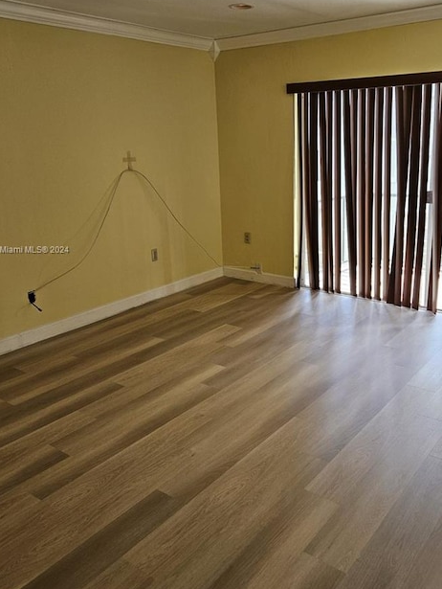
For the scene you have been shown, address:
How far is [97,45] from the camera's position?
159 inches

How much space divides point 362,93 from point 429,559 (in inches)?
137

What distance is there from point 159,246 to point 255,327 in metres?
1.30

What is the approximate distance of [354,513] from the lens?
218 cm

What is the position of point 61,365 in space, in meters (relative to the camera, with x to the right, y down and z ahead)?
(-1.07, 0.47, 3.69)

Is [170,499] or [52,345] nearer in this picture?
[170,499]

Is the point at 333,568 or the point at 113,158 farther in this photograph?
the point at 113,158

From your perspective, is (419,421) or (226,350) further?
(226,350)

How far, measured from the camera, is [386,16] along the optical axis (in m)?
3.86

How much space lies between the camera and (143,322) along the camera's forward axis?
14.5 ft

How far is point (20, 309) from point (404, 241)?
3.01 metres

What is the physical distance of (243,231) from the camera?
5.34 meters

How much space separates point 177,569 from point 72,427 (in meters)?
1.17

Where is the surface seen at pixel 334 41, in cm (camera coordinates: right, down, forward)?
(95, -213, 426)

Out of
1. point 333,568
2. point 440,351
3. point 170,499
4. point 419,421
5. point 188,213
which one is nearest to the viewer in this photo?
point 333,568

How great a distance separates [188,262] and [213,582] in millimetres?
3566

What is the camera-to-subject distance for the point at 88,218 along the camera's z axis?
4.24 meters

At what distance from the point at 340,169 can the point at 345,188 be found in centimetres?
17

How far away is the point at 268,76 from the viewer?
4.73 meters

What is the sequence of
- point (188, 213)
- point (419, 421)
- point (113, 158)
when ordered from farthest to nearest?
1. point (188, 213)
2. point (113, 158)
3. point (419, 421)

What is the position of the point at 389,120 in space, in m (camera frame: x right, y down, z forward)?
(1.35, -1.40, 4.09)

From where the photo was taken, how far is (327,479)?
7.83 ft

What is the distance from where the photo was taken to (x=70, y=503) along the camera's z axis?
7.73 feet
